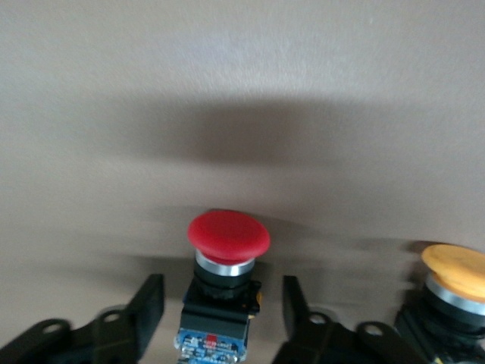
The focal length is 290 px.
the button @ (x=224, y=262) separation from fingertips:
4.1 cm.
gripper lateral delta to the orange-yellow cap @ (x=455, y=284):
10.5 cm to the right.
